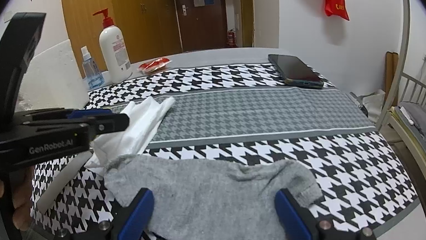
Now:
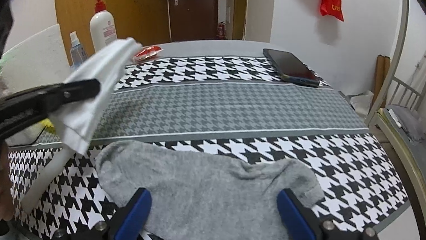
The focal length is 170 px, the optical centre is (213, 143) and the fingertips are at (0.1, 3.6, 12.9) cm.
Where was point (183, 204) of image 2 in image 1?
[184, 205]
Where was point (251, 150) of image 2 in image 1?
[252, 152]
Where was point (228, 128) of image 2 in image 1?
[231, 133]
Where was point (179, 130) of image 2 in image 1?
[184, 137]
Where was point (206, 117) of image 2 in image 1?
[209, 124]
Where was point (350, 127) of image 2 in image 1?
[354, 126]
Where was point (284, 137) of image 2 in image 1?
[285, 139]
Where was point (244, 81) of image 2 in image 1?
[248, 88]
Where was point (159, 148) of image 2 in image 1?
[162, 157]
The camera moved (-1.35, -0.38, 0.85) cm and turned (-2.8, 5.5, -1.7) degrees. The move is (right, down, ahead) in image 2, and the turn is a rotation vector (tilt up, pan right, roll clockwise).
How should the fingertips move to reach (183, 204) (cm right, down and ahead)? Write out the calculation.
Match in image 1: (184, 205)
Lens distortion: small
With the camera's turn undone = (184, 205) rotated by (2.8, -5.5, 1.7) degrees = (166, 196)
Parallax in x = 166 - 183 = -17 px
Pixels from centre = 166 - 213 = -47 px
Depth = (focal length · move right - pixels from centre · move ahead) / parallax = (170 · (-1.35) - (-47) · 0.85) / (-17) = (-229.5 - (-39.95)) / (-17) = -189.55 / (-17) = 11.2 cm
Right of the camera ≈ -2.1 cm
Down from the camera ≈ 4.3 cm
Offset = (right, down, depth) - fingertips = (-2.1, 4.3, 11.2) - (0.1, 3.6, 12.9) = (-2.2, 0.7, -1.7) cm
Would closing now pinch that exact spot? maybe
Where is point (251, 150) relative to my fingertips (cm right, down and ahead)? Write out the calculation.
Match in image 1: (252, 152)
Lens distortion: small
With the camera's turn undone = (252, 152) rotated by (2.8, -5.5, 1.7) degrees = (235, 144)
Parallax in x = 235 - 251 = -16 px
Pixels from centre = 235 - 213 = 22 px
Depth = (focal length · move right - pixels from centre · move ahead) / parallax = (170 · (-1.35) - 22 · 0.85) / (-16) = (-229.5 - 18.7) / (-16) = -248.2 / (-16) = 15.5 cm
Right of the camera = (x - centre x) · depth / focal length = (251 - 213) · 15.5 / 170 = 3.5 cm
Down from the camera = (y - centre y) · depth / focal length = (150 - 143) · 15.5 / 170 = 0.6 cm
Offset = (right, down, depth) - fingertips = (3.5, 0.6, 15.5) - (0.1, 3.6, 12.9) = (3.4, -3.0, 2.6) cm
Would closing now pinch that exact spot? no
